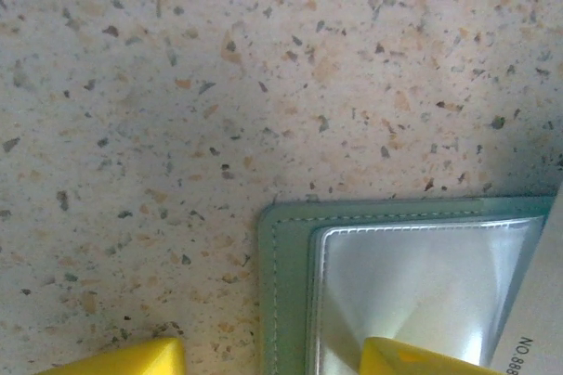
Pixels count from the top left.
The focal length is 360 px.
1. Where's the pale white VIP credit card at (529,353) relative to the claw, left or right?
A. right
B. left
A
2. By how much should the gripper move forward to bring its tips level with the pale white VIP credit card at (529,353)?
0.7 centimeters.
